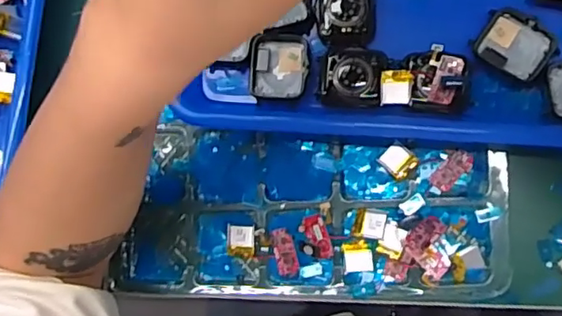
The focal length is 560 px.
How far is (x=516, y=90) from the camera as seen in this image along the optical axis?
0.340 m

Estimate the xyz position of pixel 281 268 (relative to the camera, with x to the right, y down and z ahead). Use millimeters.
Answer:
(1, 73, 368)

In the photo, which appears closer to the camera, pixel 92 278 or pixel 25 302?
pixel 25 302

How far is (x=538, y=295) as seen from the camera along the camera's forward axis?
345 mm

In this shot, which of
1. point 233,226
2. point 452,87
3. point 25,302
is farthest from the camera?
point 233,226

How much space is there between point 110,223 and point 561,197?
273 millimetres

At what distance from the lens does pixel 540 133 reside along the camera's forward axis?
1.110 ft

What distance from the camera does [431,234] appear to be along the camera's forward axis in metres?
0.344

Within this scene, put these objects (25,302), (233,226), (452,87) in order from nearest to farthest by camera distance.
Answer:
(25,302), (452,87), (233,226)

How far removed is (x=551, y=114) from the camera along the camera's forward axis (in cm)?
33.6

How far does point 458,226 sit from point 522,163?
57 millimetres

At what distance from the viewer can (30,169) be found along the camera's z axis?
0.885ft

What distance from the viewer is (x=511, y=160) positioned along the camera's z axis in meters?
0.352

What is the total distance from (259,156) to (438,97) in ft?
0.398

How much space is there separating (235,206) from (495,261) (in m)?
0.170

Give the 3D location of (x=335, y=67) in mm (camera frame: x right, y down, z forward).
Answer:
(34, -57, 353)

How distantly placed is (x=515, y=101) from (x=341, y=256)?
0.145 meters

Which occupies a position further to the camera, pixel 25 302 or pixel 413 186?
pixel 413 186

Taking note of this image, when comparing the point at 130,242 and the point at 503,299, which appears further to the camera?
the point at 130,242

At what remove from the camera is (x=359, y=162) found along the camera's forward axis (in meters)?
0.367

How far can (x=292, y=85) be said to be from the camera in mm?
360

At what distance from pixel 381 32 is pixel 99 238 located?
0.683 ft

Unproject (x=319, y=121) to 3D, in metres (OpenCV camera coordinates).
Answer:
(0.025, -0.023, 0.359)
